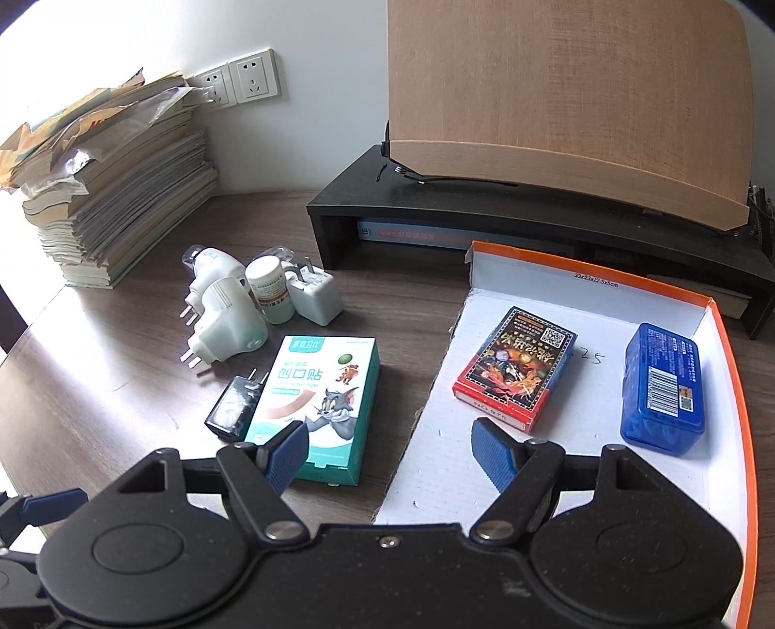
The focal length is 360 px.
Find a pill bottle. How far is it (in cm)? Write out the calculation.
Location: (269, 291)
Endpoints: (254, 296), (286, 284)
Apparent size = √((286 − 254)² + (296 − 284)²) = 34 px
Physical size ≈ 2.9 cm
Depth = focal length × physical size ÷ apparent size = 360 × 2.9 ÷ 34 = 30.7 cm
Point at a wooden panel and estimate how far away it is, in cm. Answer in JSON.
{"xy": [567, 92], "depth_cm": 23.9}
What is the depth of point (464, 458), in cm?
21.2
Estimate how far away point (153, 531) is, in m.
0.047
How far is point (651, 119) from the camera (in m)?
0.219
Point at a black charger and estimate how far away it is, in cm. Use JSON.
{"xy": [233, 409], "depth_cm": 23.2}
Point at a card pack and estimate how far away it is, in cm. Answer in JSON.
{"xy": [516, 370], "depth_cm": 22.9}
